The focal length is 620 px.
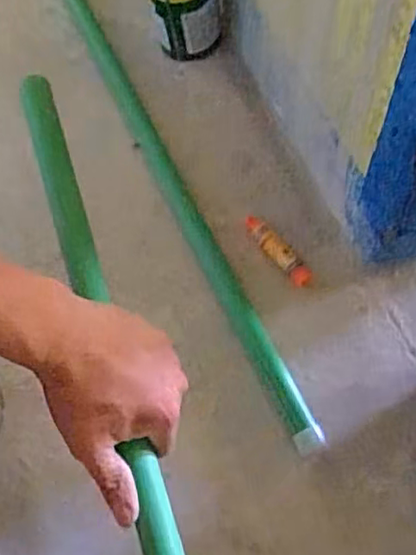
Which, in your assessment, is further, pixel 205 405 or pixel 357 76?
pixel 205 405

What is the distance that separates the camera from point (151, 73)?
2.611 ft

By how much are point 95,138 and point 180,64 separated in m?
0.140

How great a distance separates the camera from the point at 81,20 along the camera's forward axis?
82.7cm

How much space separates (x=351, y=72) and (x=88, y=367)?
33.7 cm

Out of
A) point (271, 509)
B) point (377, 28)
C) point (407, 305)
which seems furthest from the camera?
point (407, 305)

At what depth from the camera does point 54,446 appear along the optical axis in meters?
0.599

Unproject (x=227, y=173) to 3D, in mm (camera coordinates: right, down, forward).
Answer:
(24, -125, 776)

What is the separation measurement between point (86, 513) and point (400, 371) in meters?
0.334

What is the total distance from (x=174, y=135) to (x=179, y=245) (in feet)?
0.565

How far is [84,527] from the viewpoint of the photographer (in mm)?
562

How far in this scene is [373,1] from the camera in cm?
47.4

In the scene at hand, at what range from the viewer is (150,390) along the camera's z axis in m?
0.380

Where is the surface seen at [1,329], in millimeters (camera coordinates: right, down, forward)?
(-114, 29, 340)

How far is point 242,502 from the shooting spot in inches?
22.79

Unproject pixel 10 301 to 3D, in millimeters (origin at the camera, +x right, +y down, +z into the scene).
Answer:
(-110, 13, 345)

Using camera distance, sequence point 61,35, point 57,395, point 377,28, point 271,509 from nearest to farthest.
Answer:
1. point 57,395
2. point 377,28
3. point 271,509
4. point 61,35

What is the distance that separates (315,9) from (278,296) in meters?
0.272

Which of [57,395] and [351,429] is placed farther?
[351,429]

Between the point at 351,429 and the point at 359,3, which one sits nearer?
the point at 359,3

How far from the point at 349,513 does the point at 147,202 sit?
40.4 centimetres

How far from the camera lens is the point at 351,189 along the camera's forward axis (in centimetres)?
62.0

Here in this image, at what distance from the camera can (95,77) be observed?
2.638 ft
